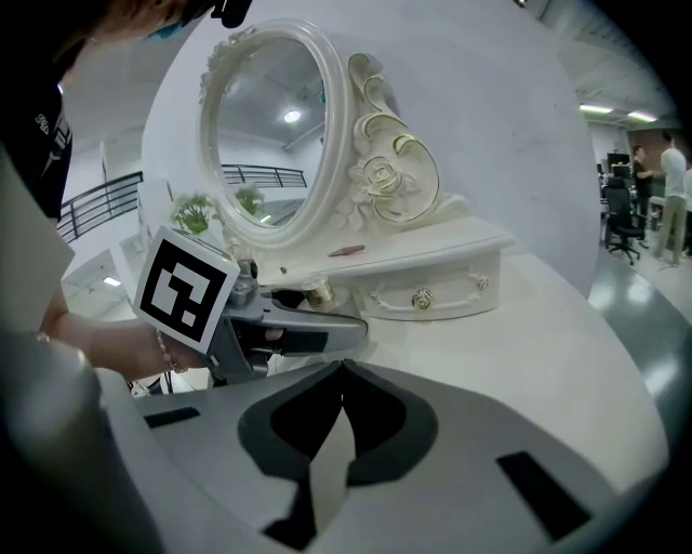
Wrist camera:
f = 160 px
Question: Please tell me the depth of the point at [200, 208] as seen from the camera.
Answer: 38.2 centimetres

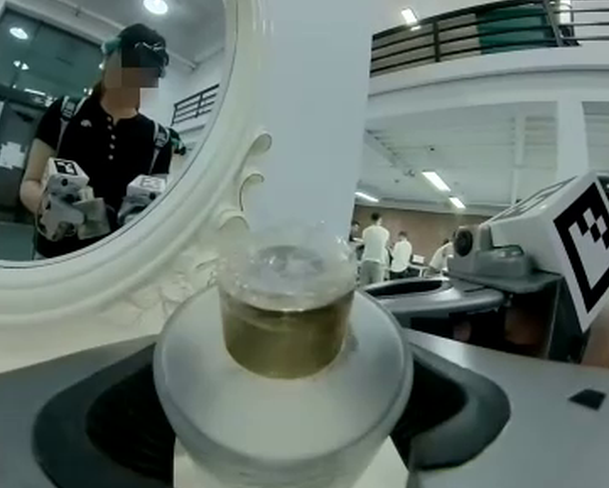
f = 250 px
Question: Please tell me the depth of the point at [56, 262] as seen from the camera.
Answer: 19.1 centimetres

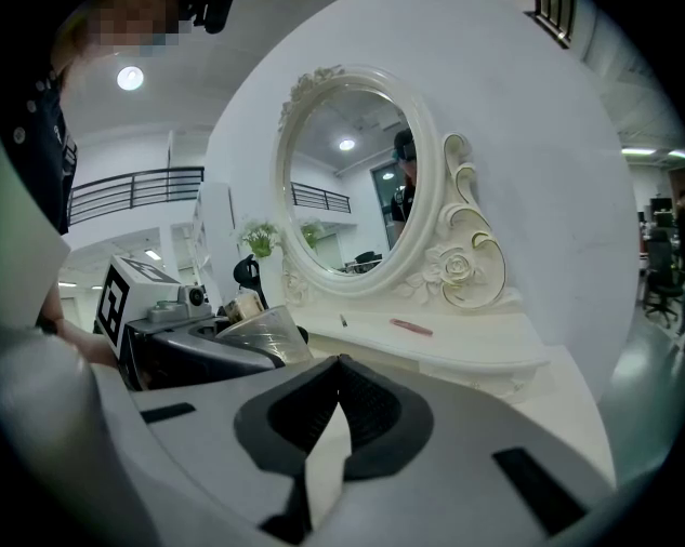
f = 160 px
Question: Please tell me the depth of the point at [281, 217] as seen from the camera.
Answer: 53.5 centimetres

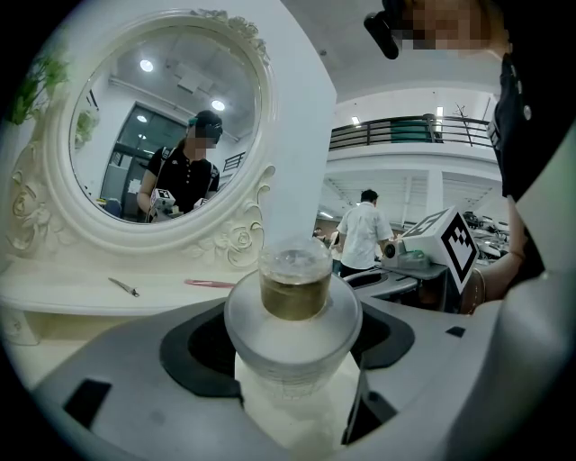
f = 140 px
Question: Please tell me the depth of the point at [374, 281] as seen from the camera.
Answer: 13.1 centimetres

